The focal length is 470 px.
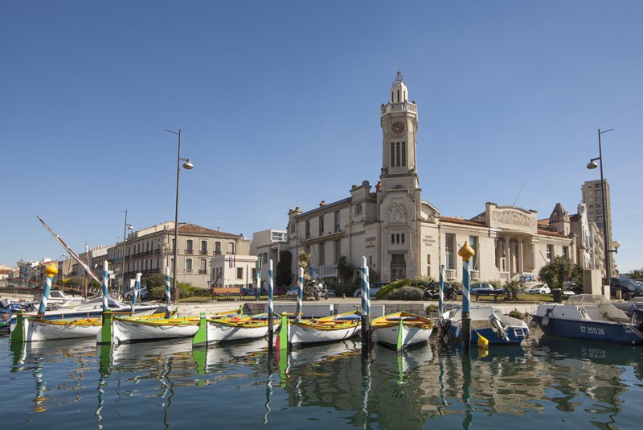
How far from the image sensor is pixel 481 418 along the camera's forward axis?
35.5 feet

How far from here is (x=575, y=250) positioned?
6550cm

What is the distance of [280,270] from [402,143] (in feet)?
80.1

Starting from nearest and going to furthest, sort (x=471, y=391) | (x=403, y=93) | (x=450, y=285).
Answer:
(x=471, y=391)
(x=450, y=285)
(x=403, y=93)

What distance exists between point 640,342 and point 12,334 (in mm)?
30567

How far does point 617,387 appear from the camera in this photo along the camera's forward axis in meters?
13.9

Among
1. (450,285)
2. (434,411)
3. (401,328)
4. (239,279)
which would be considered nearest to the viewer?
(434,411)

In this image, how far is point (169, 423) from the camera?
10234 millimetres

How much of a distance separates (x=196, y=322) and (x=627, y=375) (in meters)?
19.8

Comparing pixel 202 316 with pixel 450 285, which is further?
pixel 450 285

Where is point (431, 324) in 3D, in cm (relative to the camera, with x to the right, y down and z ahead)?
(546, 542, 2320)

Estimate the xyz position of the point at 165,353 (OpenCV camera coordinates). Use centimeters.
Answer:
(-689, 608, 2056)

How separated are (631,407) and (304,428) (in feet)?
27.2

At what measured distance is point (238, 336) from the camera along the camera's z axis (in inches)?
931

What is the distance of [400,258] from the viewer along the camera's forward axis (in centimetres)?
4988

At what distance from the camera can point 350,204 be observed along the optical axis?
5528cm

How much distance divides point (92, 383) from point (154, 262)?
2534 inches

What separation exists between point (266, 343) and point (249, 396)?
11.1m

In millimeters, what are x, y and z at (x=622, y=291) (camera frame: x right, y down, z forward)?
(28642, 7227, 44375)

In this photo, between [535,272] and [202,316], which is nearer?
[202,316]

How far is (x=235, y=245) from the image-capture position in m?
77.8

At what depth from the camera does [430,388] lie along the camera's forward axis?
13.8 m

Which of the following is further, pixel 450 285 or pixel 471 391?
pixel 450 285
